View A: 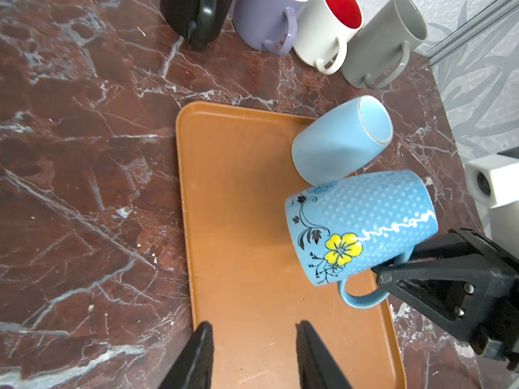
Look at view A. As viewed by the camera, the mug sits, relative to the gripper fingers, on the right.
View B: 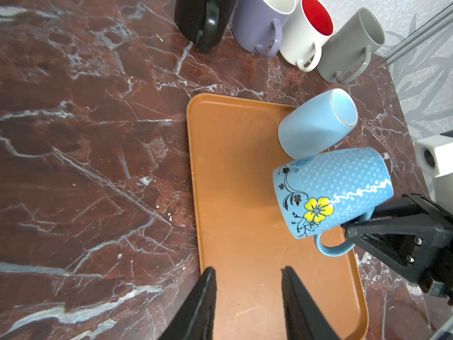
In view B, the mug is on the right.
